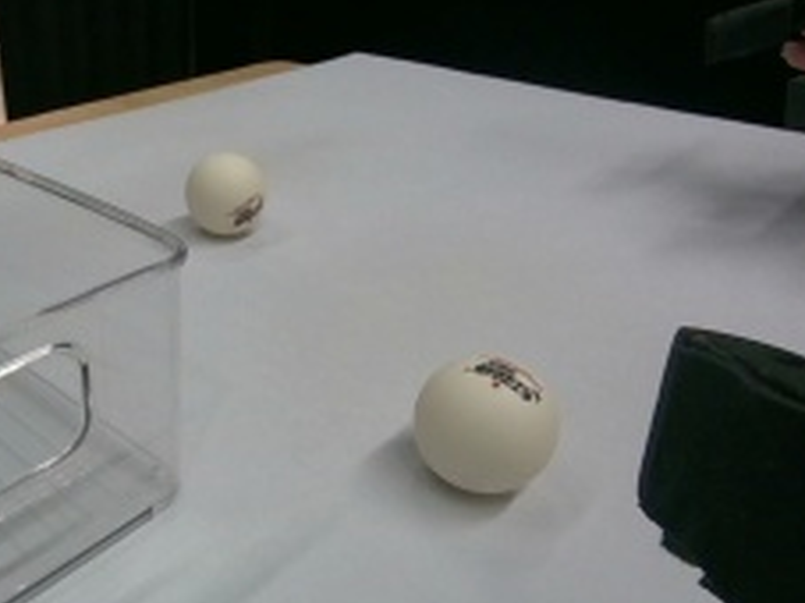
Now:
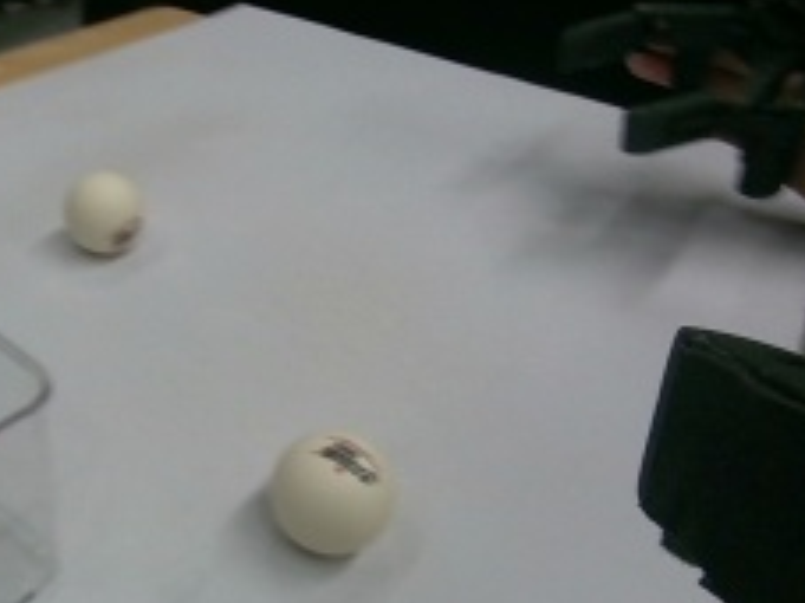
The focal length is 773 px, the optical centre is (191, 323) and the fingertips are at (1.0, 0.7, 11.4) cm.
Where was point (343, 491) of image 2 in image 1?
[499, 410]
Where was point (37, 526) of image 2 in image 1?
[157, 453]
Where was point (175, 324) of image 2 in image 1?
[300, 292]
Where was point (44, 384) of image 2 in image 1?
[179, 249]
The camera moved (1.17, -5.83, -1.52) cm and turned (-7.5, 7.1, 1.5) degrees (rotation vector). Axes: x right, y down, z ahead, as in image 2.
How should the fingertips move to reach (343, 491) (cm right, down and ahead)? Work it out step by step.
In image 1: (499, 410)
Lens distortion: small
With the camera's turn undone = (499, 410) rotated by (7.5, -7.1, -1.5) degrees = (392, 300)
Shift in y = 300 - 491 = -191 px
Pixels from centre = 300 - 323 = -23 px
Depth = (focal length * move down - pixels from centre * move ahead) / shift = (773 * (-5.83) - (-23) * (-1.52)) / (-191) = (-4506.59 - 34.96) / (-191) = -4541.55 / (-191) = 23.8 cm
Right of the camera = (x - centre x) * depth / focal length = (343 - 191) * 23.8 / 773 = 4.7 cm
Down from the camera = (y - centre y) * depth / focal length = (491 - 323) * 23.8 / 773 = 5.2 cm
Offset = (right, down, depth) - fingertips = (4.7, 5.2, 23.8) - (1.0, 0.7, 11.4) = (3.7, 4.5, 12.4) cm
Between the fingers? no
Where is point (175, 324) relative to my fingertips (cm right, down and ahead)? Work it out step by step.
In image 1: (300, 292)
Lens distortion: small
With the camera's turn undone = (300, 292) rotated by (7.5, -7.1, -1.5) degrees = (202, 189)
Shift in y = 189 - 324 = -135 px
Pixels from centre = 189 - 323 = -134 px
Depth = (focal length * move down - pixels from centre * move ahead) / shift = (773 * (-5.83) - (-134) * (-1.52)) / (-135) = (-4506.59 - 203.68) / (-135) = -4710.27 / (-135) = 34.9 cm
Right of the camera = (x - centre x) * depth / focal length = (175 - 191) * 34.9 / 773 = -0.7 cm
Down from the camera = (y - centre y) * depth / focal length = (324 - 323) * 34.9 / 773 = 0.0 cm
Offset = (right, down, depth) - fingertips = (-0.7, 0.0, 34.9) - (1.0, 0.7, 11.4) = (-1.7, -0.7, 23.5) cm
Between the fingers? no
